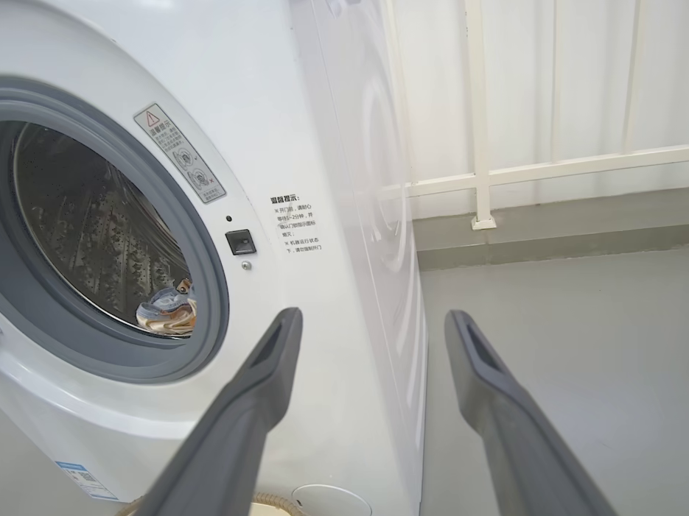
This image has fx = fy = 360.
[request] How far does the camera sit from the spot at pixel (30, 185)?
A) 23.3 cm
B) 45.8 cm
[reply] B
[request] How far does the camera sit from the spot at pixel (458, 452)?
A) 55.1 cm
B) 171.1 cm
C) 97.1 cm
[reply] A
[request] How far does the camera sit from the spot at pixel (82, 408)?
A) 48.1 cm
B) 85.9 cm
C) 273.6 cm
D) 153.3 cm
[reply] A
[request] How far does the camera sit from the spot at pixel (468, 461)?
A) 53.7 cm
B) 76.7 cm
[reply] A
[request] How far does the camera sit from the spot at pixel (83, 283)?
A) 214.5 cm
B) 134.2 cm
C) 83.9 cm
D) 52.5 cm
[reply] D
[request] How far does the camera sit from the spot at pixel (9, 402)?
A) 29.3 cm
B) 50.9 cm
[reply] B
